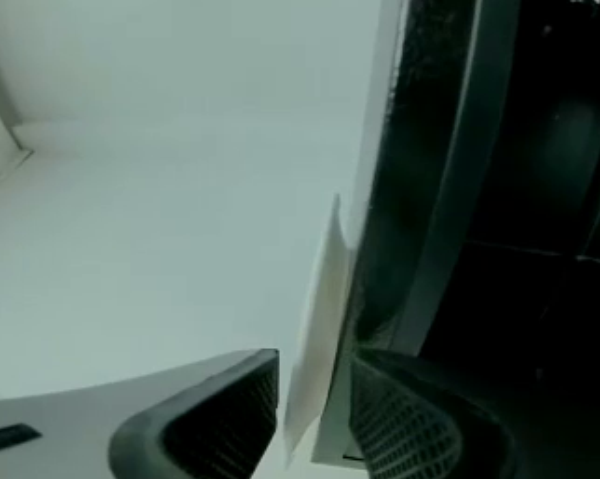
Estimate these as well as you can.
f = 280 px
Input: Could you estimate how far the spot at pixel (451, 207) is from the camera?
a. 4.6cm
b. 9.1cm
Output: b. 9.1cm
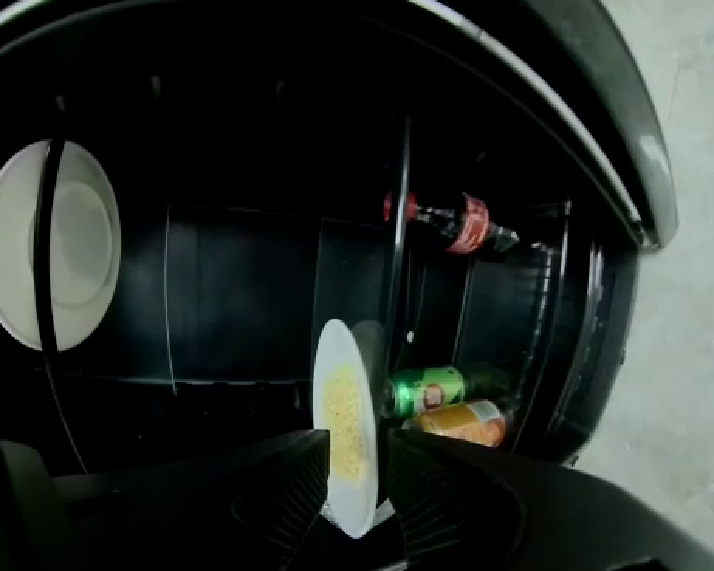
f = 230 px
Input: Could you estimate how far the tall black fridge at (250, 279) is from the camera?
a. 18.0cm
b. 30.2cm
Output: b. 30.2cm
